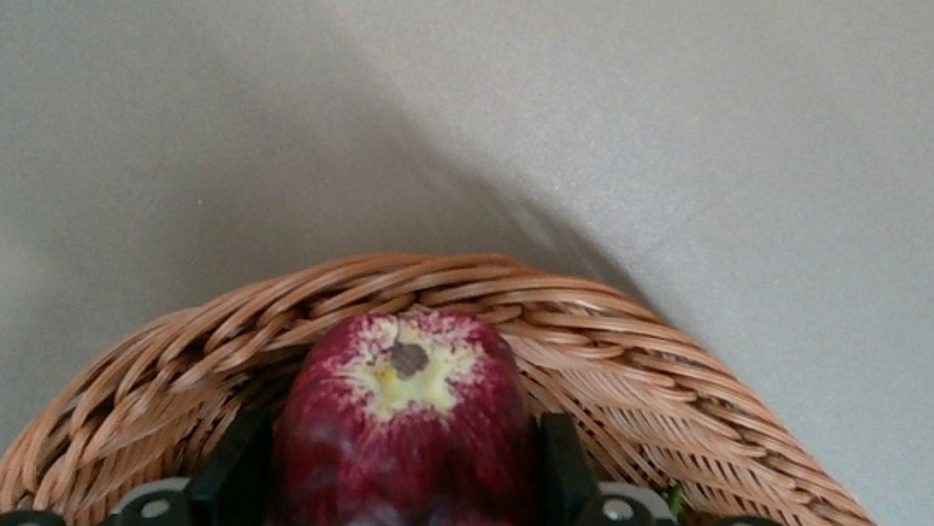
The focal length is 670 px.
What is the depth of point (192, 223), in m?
0.21
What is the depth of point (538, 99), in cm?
21.5
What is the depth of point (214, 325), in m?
0.15
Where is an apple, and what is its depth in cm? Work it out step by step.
Location: (404, 423)
Endpoints: (273, 464), (538, 464)
Apparent span = 538 - 273 = 265 px
Real span ≈ 5.5 cm
Depth = focal length * real span / apparent span = 670 * 5.5 / 265 = 13.9 cm
